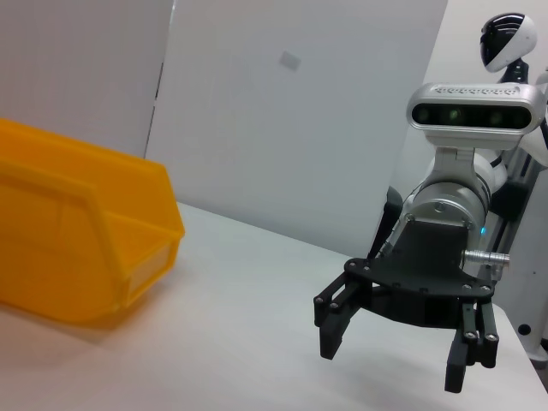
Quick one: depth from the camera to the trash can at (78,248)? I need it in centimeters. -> roughly 39.0 centimeters
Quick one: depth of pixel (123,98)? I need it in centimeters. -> roughly 79.2 centimeters
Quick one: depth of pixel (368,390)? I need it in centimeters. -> roughly 43.4 centimeters
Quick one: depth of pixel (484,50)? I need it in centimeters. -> roughly 189.5 centimeters
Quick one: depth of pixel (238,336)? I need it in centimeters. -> roughly 46.9 centimeters
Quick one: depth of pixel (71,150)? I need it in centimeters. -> roughly 51.3 centimeters
